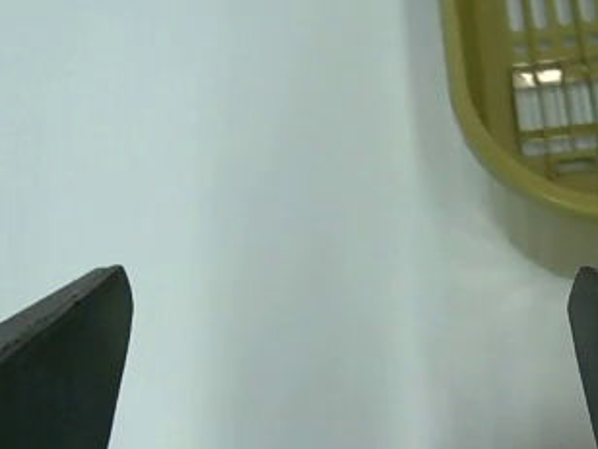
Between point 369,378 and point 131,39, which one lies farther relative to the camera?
point 131,39

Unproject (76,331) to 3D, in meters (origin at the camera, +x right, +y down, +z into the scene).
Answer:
(-0.032, 0.016, 0.112)

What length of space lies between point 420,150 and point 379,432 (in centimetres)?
18.2

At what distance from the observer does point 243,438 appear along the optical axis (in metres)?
0.44

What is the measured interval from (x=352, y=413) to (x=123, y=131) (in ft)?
0.85

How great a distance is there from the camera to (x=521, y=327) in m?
0.43

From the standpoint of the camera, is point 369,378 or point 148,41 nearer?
point 369,378

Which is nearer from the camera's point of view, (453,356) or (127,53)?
(453,356)

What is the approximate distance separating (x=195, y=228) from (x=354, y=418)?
16.4cm

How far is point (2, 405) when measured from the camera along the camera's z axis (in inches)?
3.59

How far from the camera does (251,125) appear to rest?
0.53 meters

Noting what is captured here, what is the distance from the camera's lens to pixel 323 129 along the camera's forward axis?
1.702 ft

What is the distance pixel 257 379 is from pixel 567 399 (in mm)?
177

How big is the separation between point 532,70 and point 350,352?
21.1 centimetres

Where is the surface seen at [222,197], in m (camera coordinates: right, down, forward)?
(-0.050, -0.017, 0.512)

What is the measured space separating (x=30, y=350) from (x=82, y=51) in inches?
20.76

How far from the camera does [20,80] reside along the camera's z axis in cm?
59.1

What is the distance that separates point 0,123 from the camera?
1.892 feet

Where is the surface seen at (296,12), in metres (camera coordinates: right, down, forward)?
(-0.002, -0.151, 0.565)

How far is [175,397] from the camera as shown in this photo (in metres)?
0.46

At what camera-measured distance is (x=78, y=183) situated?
539 mm
